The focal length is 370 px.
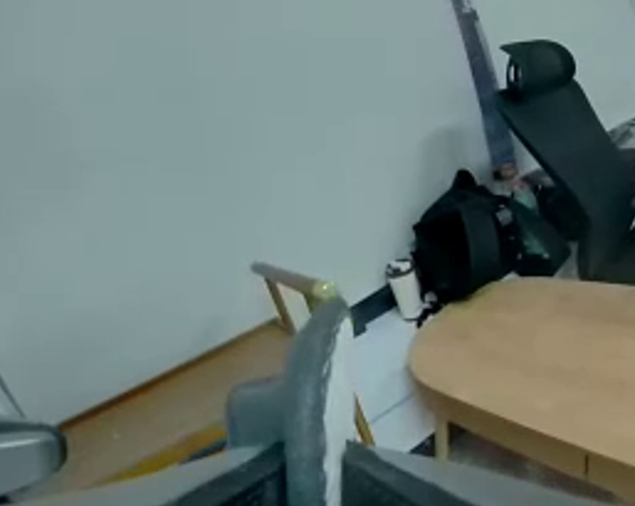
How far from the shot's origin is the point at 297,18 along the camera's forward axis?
37.93 inches

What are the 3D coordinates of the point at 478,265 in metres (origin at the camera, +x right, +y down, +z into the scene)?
(0.418, 0.031, 0.919)

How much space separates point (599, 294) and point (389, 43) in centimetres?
96.2

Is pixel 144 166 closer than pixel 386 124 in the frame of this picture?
Yes

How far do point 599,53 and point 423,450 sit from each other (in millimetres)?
2099

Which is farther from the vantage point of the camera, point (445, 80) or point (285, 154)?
point (445, 80)

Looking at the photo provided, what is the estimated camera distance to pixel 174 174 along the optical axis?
861mm

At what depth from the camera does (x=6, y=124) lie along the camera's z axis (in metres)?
0.674

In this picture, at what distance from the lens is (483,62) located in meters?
1.245

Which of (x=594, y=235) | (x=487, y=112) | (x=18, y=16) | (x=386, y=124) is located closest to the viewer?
(x=18, y=16)

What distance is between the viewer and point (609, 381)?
0.546m

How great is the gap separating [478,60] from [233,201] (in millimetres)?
1064

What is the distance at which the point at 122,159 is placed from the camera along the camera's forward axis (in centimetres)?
80.3

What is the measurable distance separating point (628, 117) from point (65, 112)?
2608 mm

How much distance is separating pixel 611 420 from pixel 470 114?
1.134m

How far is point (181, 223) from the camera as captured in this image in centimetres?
87.9

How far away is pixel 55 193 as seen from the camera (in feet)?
2.426

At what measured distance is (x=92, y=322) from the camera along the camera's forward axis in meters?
0.791

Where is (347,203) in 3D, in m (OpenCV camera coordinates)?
(0.087, -0.146, 1.082)

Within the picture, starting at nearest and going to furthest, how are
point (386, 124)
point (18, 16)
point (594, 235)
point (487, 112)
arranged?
point (18, 16), point (594, 235), point (386, 124), point (487, 112)

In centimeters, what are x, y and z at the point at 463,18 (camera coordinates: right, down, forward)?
(54.4, -88.4, 121.4)

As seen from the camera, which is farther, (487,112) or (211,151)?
(487,112)

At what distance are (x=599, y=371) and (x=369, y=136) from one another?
0.859 m
